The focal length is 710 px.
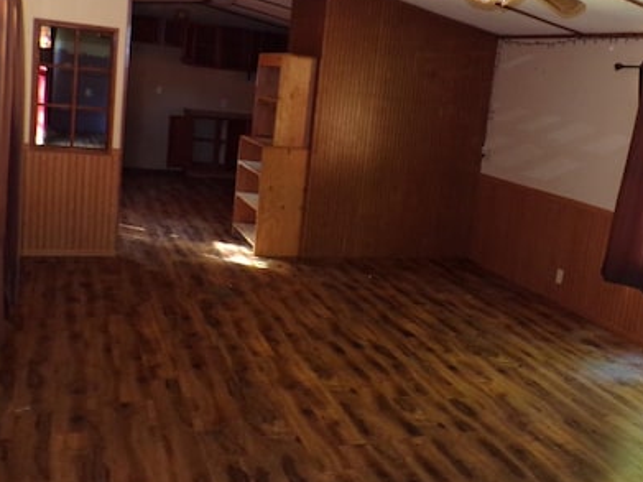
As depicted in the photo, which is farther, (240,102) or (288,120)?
(240,102)

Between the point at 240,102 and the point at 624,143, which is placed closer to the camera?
the point at 624,143

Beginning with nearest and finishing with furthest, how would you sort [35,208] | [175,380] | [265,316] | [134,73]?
1. [175,380]
2. [265,316]
3. [35,208]
4. [134,73]

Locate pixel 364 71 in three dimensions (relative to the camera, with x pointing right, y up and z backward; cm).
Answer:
(41, 163, -670)

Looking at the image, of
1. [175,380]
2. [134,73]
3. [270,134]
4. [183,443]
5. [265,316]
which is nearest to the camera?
[183,443]

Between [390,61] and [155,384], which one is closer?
[155,384]

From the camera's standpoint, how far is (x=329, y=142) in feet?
22.2

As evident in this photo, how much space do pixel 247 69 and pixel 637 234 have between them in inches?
288

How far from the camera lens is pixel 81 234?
624cm

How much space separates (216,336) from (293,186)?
7.77 ft

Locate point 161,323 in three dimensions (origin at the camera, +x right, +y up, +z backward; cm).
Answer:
(-105, -54, -487)

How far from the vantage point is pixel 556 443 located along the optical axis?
3.64 m

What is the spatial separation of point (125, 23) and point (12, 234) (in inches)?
101

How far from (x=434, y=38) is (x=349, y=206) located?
187 cm

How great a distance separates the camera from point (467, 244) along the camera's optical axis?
24.6ft

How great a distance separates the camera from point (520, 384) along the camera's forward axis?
4.35 meters

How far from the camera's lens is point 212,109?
436 inches

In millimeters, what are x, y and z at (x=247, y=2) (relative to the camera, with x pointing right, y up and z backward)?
(-905, 2928, -8614)

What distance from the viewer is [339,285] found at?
6.11 meters

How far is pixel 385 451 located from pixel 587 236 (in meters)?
3.20

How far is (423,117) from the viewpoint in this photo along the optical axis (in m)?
7.01

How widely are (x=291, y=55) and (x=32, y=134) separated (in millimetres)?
2335

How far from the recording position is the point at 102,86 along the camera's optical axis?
6.04 meters
